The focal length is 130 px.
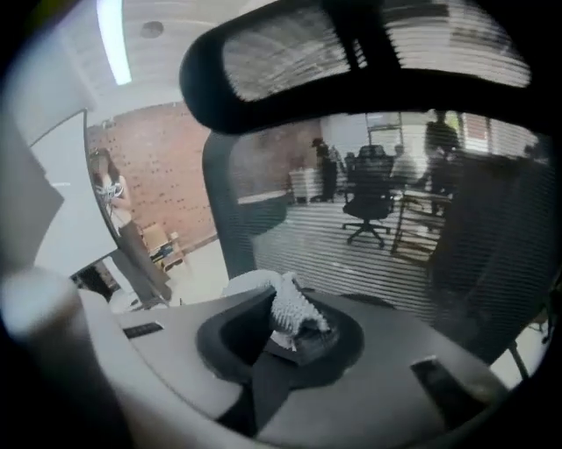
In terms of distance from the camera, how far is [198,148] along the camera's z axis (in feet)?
5.550

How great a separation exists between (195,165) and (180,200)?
576 millimetres

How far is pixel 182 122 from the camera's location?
4.676 feet

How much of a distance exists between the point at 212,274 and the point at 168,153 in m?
1.780

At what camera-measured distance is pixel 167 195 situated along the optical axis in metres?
1.546

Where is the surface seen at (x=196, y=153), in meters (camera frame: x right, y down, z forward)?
(-1.291, -1.030, 1.685)

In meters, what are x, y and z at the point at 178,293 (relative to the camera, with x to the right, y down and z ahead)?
(-1.135, 0.800, 1.144)

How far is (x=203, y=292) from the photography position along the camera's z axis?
1.151 meters

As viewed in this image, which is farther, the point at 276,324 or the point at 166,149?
the point at 166,149

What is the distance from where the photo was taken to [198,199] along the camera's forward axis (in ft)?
6.044

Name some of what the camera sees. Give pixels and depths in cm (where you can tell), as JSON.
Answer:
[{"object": "office chair", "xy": [368, 204]}, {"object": "white nubbly cloth", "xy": [291, 308], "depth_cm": 8.6}]

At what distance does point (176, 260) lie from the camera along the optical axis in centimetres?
139.1

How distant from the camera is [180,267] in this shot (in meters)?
1.336

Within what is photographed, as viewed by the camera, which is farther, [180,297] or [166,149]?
[166,149]

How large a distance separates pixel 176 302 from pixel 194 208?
134.9 centimetres

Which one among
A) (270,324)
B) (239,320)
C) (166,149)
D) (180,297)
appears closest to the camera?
(239,320)

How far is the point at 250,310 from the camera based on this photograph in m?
0.075

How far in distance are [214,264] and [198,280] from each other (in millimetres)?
282
